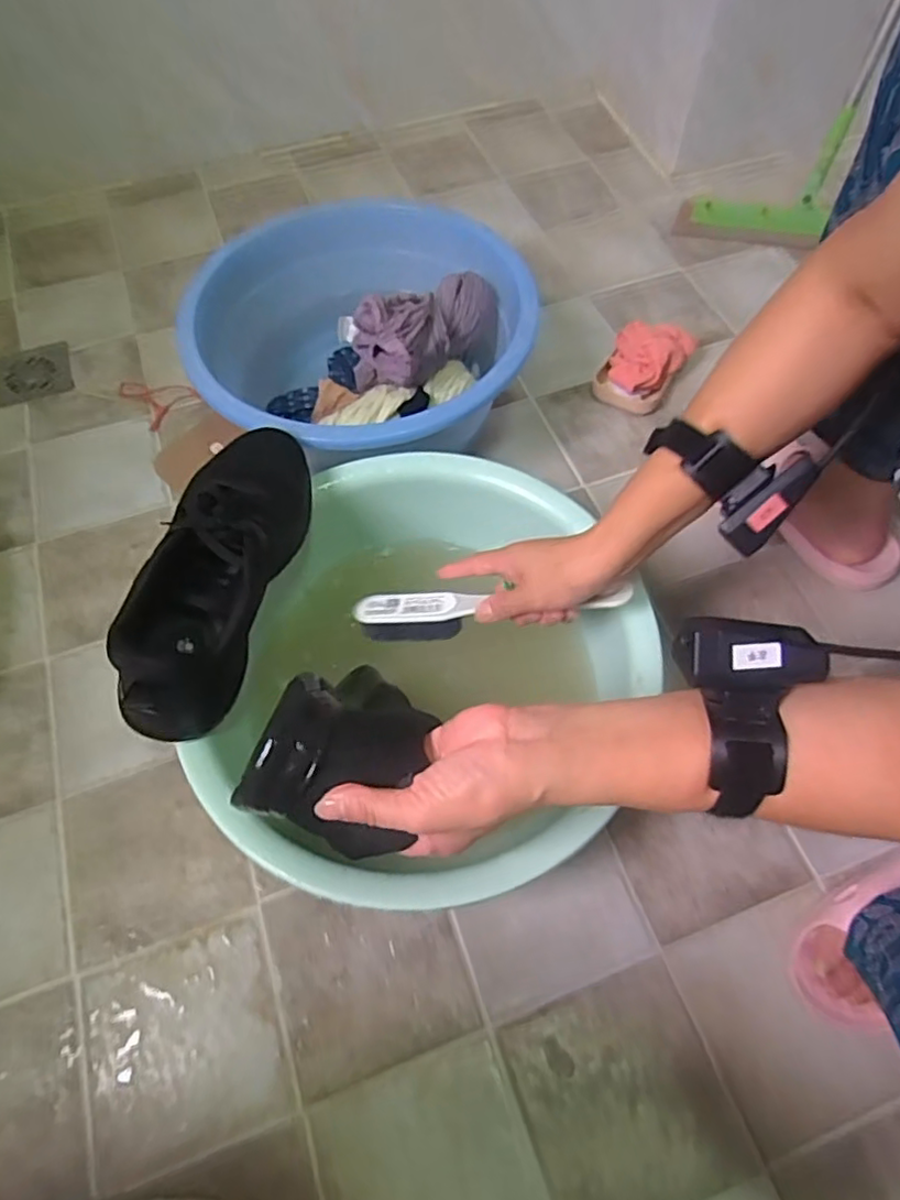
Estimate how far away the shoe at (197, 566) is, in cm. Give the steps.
Opposite edges: (275, 430), (142, 737)
True size parallel to the image plane: about 26.1 cm
Apparent size = sqrt((275 - 142)^2 + (737 - 430)^2) = 335 px
Focal length: about 670 px
Depth = focal length * true size / apparent size = 670 * 26.1 / 335 = 52.2 cm
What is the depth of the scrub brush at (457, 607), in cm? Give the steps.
Opposite edges: (353, 612), (629, 601)
True size parallel to the image plane: about 22.6 cm
Apparent size = sqrt((629 - 353)^2 + (612 - 601)^2) = 276 px
Depth = focal length * true size / apparent size = 670 * 22.6 / 276 = 54.9 cm
